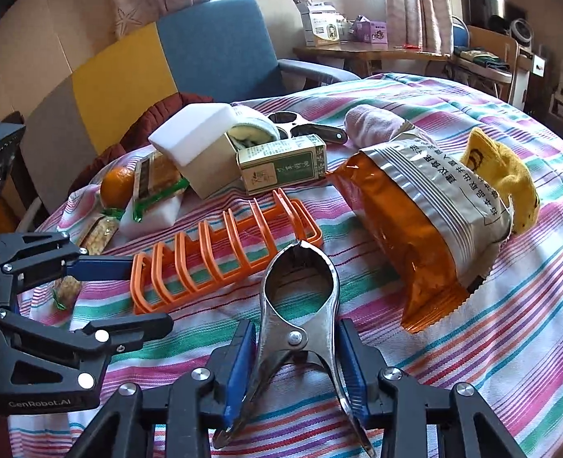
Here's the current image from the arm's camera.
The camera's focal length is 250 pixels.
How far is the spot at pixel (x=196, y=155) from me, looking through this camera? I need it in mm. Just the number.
174
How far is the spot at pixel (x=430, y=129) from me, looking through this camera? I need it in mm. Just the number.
238
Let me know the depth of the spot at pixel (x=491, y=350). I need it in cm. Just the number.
8.0
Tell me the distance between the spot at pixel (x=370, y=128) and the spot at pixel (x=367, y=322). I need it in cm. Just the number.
16.0
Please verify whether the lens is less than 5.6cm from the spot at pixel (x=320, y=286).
No
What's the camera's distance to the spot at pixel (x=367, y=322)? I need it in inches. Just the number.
4.4
